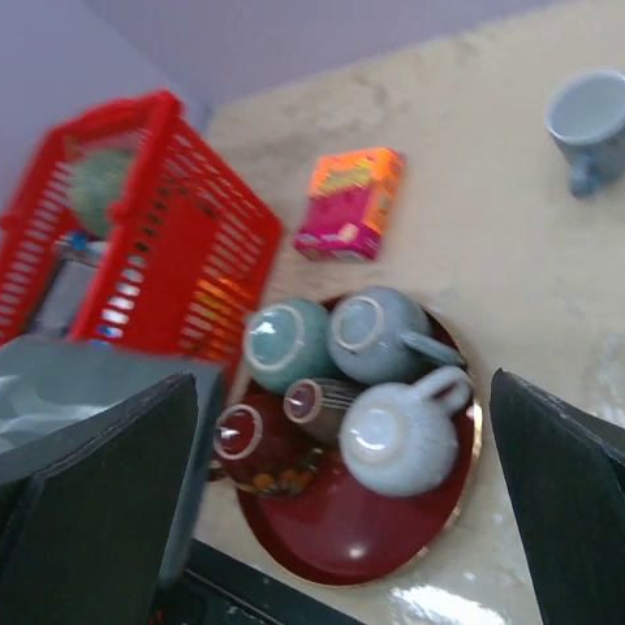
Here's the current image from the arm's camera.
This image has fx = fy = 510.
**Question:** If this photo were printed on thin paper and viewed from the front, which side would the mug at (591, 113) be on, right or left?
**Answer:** Right

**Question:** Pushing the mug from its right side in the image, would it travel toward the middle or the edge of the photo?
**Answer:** The middle

